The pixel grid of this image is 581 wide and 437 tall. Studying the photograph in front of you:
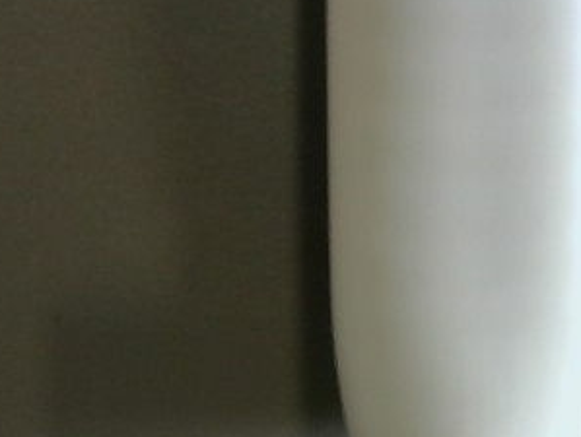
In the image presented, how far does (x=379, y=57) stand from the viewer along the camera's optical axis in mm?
113

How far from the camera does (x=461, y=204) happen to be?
10.9 centimetres

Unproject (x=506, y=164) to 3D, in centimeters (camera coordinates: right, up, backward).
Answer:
(2.6, 0.7, -10.8)

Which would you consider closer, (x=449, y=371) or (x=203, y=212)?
(x=449, y=371)

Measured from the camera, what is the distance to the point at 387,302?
11.3 cm

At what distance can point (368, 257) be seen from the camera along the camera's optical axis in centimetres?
11.5

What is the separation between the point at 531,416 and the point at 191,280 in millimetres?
89

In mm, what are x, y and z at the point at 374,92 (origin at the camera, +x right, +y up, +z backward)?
(11, 16, -113)

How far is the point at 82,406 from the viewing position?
0.612 feet

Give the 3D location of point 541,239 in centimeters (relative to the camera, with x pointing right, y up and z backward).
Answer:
(3.1, -0.3, -10.8)

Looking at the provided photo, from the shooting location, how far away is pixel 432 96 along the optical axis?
0.359 feet

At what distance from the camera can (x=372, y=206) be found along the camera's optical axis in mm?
114

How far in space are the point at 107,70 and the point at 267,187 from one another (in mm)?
38

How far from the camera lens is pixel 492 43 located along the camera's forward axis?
0.107 m

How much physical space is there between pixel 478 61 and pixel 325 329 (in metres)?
0.086

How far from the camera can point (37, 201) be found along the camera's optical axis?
0.184 metres

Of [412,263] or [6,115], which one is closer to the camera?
[412,263]

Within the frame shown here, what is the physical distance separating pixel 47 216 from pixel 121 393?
3.8 cm

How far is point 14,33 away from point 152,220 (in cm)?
4.5

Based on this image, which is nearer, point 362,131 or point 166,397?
point 362,131
